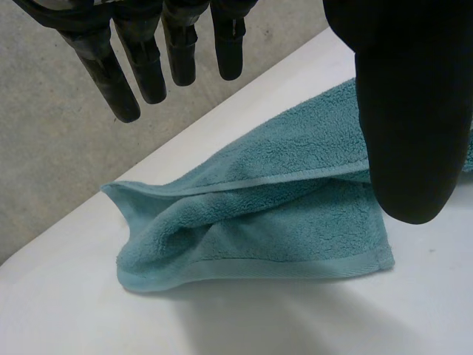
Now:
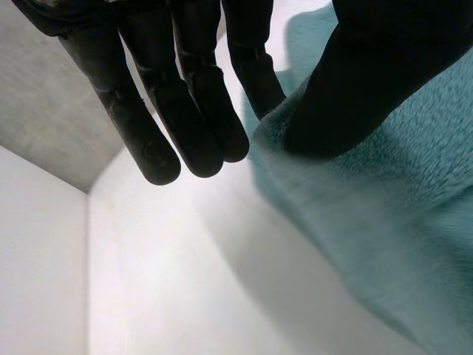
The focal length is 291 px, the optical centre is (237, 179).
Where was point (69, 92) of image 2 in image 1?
[4, 163]
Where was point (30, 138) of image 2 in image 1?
out of view
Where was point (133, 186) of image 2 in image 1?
[40, 278]
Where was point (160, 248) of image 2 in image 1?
out of view
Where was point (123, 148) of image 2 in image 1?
[52, 226]
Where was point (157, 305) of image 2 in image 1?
out of view
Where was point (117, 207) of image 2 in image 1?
[13, 302]
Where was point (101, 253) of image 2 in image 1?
out of view
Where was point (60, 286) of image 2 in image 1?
out of view
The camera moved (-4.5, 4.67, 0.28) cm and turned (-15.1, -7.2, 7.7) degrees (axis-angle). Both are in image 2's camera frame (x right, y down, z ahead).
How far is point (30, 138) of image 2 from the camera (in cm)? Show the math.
In image 1: out of view, so can't triangulate
Depth ≈ 55.4 cm
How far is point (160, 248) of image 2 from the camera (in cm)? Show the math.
In image 1: out of view, so can't triangulate
Depth ≈ 30.9 cm
